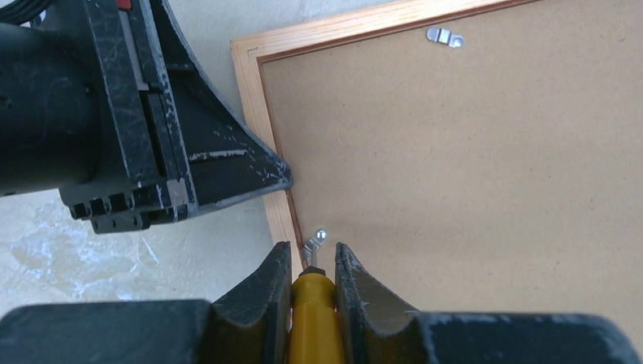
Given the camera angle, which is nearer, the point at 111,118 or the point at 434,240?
the point at 111,118

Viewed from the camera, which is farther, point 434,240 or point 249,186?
point 434,240

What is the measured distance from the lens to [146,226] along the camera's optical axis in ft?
0.43

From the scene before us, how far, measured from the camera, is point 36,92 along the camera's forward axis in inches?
4.22

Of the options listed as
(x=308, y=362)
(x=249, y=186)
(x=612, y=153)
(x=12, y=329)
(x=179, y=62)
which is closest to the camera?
(x=12, y=329)

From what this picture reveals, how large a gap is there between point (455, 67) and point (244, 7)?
138mm

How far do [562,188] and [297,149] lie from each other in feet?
0.55

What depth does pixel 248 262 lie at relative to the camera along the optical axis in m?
0.23

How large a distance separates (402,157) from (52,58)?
17.5 cm

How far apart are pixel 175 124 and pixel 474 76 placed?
17.6 cm

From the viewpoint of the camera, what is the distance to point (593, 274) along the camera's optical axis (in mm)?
219

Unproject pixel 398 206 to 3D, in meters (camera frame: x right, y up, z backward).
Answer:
(0.048, -0.016, -0.220)

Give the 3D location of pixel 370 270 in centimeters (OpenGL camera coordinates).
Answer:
(3.1, -5.6, -22.1)

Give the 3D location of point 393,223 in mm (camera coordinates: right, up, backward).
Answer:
(45, -26, -220)

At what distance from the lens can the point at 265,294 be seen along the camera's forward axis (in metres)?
0.09

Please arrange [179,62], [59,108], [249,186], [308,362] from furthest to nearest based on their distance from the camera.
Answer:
[249,186]
[179,62]
[59,108]
[308,362]

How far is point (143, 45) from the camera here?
0.13m

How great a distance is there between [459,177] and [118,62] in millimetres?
188

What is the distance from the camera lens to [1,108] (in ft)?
0.33

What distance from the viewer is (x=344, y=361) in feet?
0.29

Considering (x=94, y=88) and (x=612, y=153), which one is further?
(x=612, y=153)

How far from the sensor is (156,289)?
0.23 metres

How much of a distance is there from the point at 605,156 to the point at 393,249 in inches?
5.64
